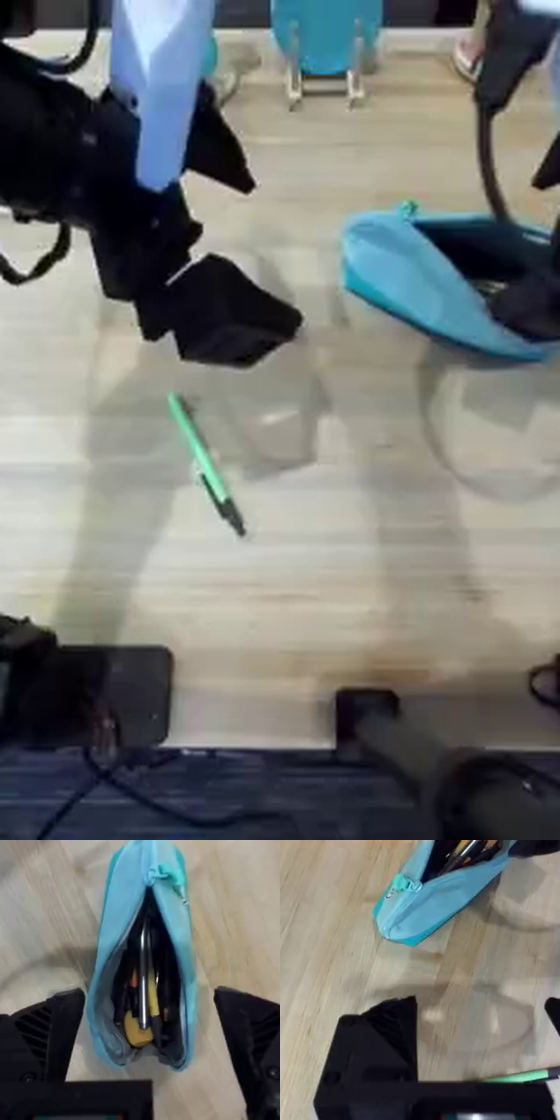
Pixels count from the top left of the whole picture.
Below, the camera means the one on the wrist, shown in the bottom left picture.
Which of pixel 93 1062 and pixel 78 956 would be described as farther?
pixel 93 1062

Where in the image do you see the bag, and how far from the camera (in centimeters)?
[117, 926], 24.0 centimeters

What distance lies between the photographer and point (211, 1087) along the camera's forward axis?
37.0 centimetres

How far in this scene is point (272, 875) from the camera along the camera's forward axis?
1.112 feet

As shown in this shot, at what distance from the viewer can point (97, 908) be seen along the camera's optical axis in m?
0.308

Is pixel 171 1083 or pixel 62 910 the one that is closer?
pixel 62 910

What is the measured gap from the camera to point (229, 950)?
0.345 metres

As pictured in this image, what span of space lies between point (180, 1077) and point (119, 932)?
0.216 m

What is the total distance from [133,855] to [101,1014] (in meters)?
0.146

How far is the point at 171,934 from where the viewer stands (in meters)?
0.228

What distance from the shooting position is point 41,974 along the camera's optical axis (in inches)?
12.15

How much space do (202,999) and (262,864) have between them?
0.177 m

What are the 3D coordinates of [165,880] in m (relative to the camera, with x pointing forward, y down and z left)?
(0.219, -0.077, -0.020)

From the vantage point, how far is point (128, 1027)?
0.993 ft

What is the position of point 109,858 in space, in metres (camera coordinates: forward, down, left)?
(0.301, -0.130, 0.032)

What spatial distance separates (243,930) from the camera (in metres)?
0.344

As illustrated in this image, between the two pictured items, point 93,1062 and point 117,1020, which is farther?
point 93,1062

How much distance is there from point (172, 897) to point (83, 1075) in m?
0.227
